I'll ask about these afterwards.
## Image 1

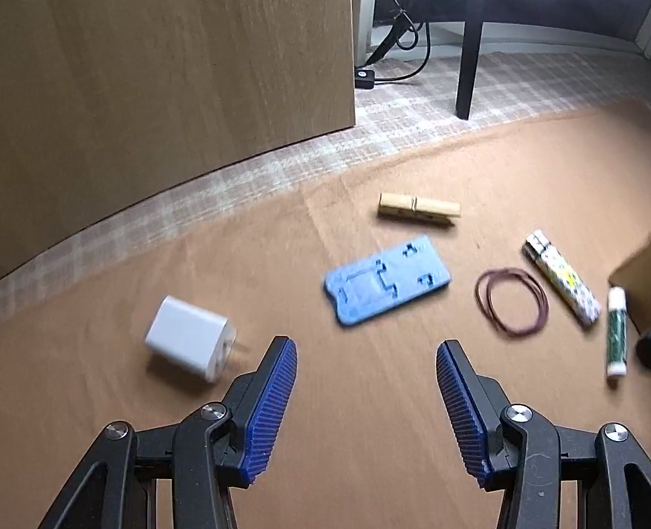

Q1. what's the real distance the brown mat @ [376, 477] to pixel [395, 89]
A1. My estimate is 349 millimeters.

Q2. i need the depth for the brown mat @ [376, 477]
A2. 170 millimeters, roughly.

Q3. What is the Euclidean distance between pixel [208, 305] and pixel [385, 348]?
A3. Roughly 119 millimeters in a straight line.

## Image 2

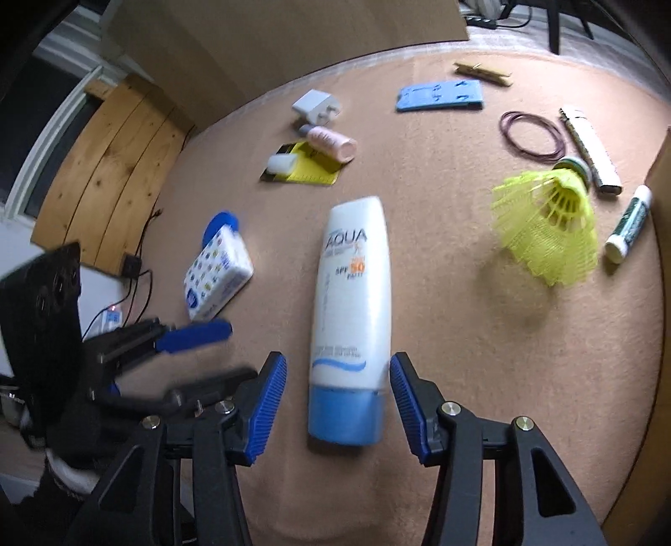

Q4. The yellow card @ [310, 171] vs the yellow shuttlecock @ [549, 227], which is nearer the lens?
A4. The yellow shuttlecock is nearer.

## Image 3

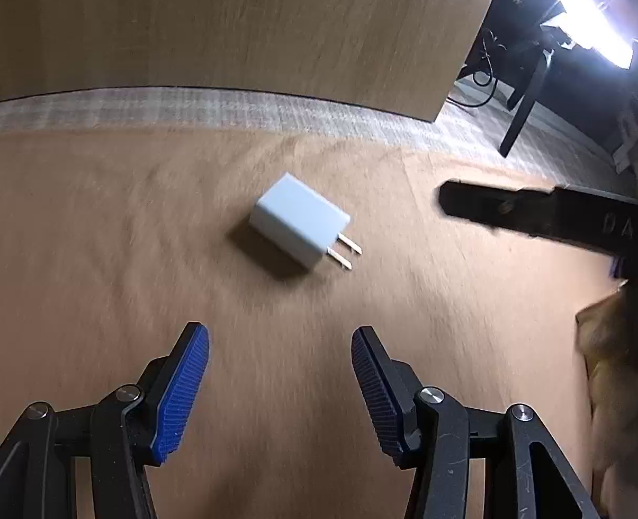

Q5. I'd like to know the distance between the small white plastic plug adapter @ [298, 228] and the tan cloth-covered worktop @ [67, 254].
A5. Looks like 130 millimeters.

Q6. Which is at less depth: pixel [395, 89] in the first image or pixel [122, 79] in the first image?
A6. Closer: pixel [122, 79] in the first image

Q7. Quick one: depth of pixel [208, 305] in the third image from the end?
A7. Looks like 224 millimeters.

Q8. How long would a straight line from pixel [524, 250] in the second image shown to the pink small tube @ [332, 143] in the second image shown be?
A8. It's about 158 millimeters.

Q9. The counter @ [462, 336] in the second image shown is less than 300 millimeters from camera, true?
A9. yes

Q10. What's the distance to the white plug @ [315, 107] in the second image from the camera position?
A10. Looks like 204 millimeters.

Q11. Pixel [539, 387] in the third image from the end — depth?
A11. That's 185 millimeters.

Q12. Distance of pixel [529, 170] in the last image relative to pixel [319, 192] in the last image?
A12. It's about 328 millimeters.

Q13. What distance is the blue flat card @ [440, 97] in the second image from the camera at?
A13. The depth is 160 millimeters.

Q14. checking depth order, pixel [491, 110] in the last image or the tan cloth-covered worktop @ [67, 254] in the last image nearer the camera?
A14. The tan cloth-covered worktop @ [67, 254] in the last image.

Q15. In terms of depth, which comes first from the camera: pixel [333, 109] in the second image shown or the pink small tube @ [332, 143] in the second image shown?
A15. That would be the pink small tube @ [332, 143] in the second image shown.

